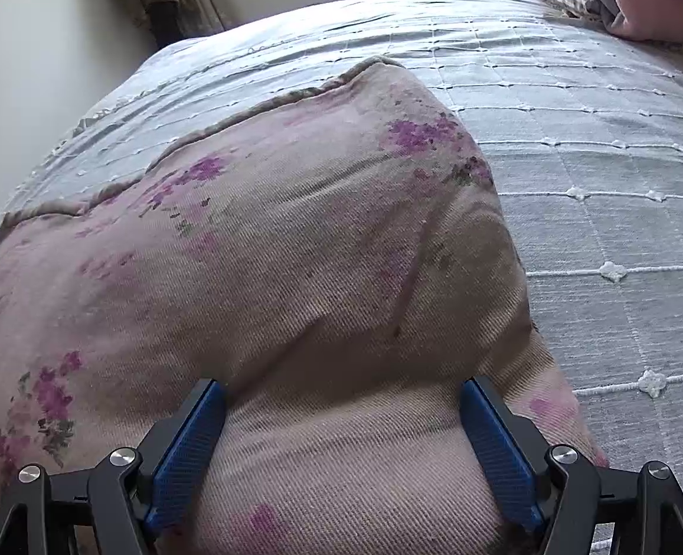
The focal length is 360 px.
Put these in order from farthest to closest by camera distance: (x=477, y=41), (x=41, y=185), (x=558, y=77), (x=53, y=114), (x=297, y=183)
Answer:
(x=53, y=114), (x=41, y=185), (x=477, y=41), (x=558, y=77), (x=297, y=183)

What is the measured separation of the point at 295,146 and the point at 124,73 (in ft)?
7.090

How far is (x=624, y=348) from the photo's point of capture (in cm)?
13.6

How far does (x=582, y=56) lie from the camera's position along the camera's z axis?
36.1 cm

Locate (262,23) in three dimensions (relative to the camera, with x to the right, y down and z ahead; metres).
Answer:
(-0.259, -0.836, 0.975)

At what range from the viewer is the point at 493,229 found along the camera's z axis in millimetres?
128

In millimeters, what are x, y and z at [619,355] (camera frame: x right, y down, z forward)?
(133, 36, 135)

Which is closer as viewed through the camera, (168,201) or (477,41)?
(168,201)

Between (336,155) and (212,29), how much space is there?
7.462 ft

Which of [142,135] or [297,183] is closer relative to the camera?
[297,183]

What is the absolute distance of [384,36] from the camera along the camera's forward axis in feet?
1.726

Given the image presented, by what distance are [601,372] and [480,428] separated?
9.3 cm

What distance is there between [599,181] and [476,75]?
0.225 meters

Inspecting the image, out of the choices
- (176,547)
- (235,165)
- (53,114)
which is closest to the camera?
(176,547)

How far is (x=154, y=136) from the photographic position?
471mm

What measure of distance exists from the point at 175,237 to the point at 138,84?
107.3 centimetres

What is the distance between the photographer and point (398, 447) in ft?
0.298

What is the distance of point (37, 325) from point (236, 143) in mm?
145

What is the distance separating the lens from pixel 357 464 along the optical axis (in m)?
0.087

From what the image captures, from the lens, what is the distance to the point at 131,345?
11.2 centimetres

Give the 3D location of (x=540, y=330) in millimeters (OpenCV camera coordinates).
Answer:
(95, 25, 156)

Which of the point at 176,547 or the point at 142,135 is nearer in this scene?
the point at 176,547

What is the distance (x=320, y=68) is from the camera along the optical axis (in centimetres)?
46.4
